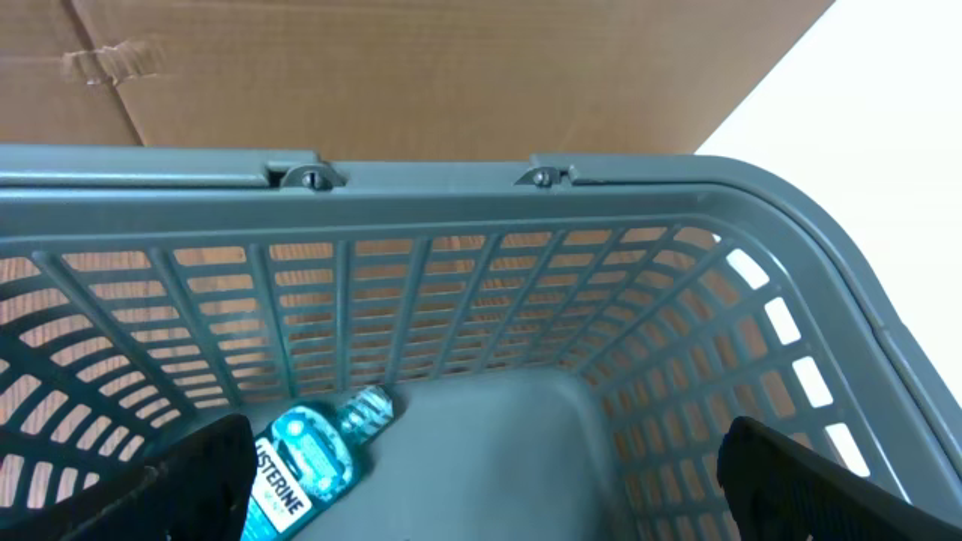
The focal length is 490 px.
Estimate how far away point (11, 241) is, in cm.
17.0
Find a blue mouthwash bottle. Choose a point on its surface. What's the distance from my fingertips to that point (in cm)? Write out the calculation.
Where the fingertips would meet: at (479, 444), depth ≈ 9.5 cm
Blue mouthwash bottle: at (308, 444), depth ≈ 33.3 cm
Ahead = object depth - fingertip depth = 33.3 - 9.5 = 23.8 cm
Right of the fingertips ≈ -11.9 cm
Down from the fingertips ≈ 8.4 cm
Total distance = √(ahead² + right² + down²) = √(23.8² + (-11.9)² + 8.4²) = 27.9 cm
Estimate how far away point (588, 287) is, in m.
0.320
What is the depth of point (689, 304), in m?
0.318
